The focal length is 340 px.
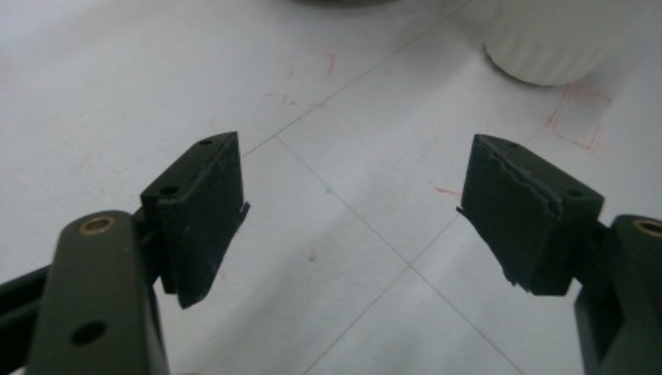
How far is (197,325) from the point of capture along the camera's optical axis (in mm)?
132

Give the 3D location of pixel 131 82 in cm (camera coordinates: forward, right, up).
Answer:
(19.3, -11.4, 6.1)

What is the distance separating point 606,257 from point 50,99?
0.819 ft

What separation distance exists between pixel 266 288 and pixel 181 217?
75 mm

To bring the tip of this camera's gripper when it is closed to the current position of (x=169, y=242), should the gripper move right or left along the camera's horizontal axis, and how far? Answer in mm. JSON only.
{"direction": "left", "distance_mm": 40}

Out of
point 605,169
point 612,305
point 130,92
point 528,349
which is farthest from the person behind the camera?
point 130,92

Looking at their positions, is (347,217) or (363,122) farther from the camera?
(363,122)

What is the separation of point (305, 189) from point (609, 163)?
155mm

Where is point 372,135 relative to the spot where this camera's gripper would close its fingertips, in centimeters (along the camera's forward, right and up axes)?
(7.1, 1.7, 2.3)

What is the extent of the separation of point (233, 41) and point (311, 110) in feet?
0.246

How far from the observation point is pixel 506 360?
128mm

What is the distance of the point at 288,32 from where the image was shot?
217mm

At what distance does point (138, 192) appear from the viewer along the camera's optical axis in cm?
15.9

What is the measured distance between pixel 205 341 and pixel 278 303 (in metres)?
0.030

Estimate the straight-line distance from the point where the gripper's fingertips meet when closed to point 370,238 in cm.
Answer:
5.3

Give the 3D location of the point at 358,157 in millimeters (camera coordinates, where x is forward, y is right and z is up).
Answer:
(172, 14, 16)

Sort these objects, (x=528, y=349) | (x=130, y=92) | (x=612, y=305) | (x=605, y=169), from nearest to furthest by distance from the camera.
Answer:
(x=612, y=305), (x=528, y=349), (x=605, y=169), (x=130, y=92)

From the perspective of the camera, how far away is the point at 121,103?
0.185 m

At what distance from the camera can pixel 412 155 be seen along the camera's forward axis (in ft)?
0.568

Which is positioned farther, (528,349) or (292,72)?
(292,72)

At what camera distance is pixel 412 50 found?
21.0cm

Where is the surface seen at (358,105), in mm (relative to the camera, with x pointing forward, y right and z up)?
(188, 15, 46)

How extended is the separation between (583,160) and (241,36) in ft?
0.680

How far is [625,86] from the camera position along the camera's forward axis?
0.195 meters

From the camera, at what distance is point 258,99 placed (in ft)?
0.620

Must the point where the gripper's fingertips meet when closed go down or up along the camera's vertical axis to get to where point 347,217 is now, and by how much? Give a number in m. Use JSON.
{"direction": "down", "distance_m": 0.018}

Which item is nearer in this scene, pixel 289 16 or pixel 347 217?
pixel 347 217
